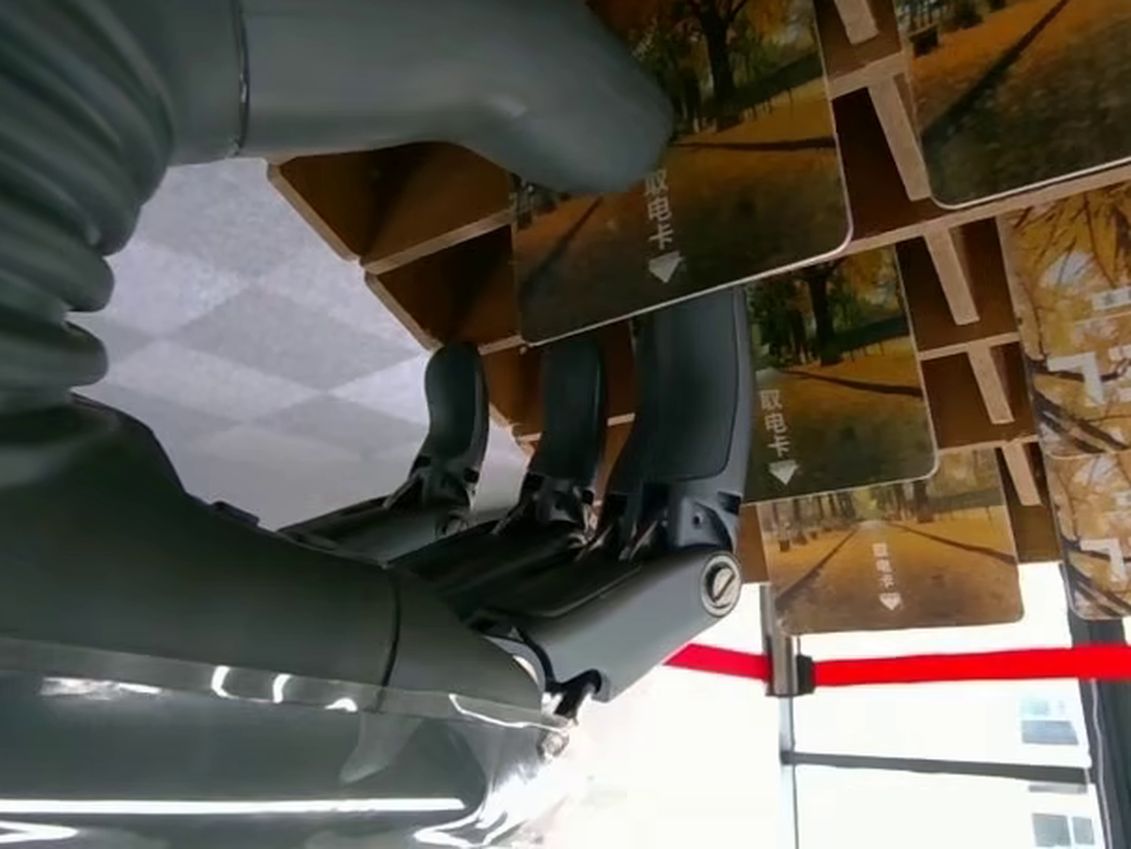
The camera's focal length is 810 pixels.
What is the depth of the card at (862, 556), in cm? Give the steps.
Physical size: about 5.3 cm
Opposite edges: (769, 573), (1010, 531)
Size in pixels = sqrt((1010 - 769)^2 + (573 - 531)^2) = 245 px
Depth = focal length * physical size / size in pixels = 810 * 5.3 / 245 = 17.5 cm
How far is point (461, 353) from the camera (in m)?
0.167
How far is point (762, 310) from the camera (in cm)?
15.1
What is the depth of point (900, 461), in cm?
13.8
